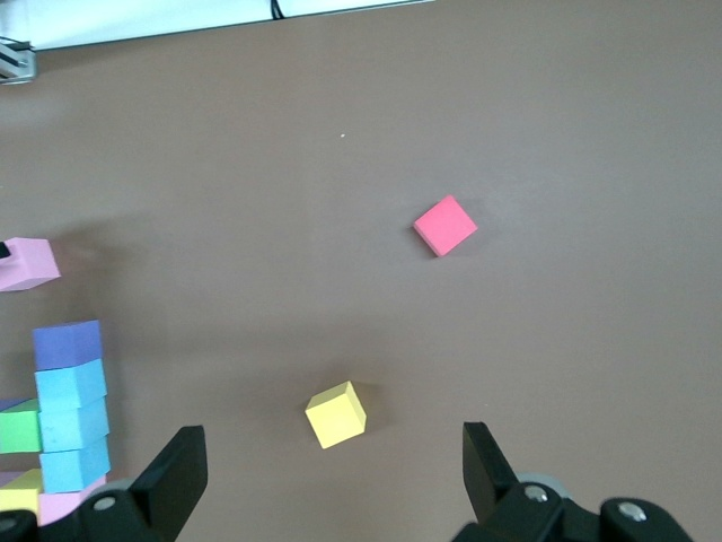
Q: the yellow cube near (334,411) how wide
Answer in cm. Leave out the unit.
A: 7.3
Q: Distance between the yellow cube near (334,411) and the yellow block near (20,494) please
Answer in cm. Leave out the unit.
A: 48.0
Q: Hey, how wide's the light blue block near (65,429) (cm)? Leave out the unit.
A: 5.8
